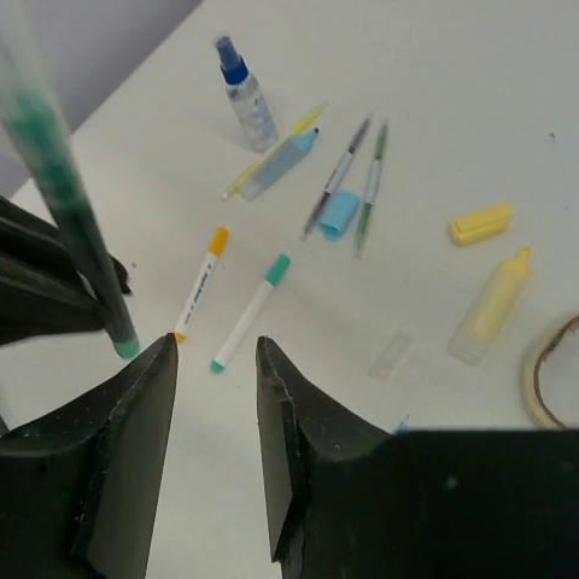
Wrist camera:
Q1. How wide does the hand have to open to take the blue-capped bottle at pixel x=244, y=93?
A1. roughly 29 millimetres

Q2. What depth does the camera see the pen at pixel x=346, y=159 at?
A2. roughly 459 millimetres

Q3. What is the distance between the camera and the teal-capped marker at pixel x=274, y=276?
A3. roughly 433 millimetres

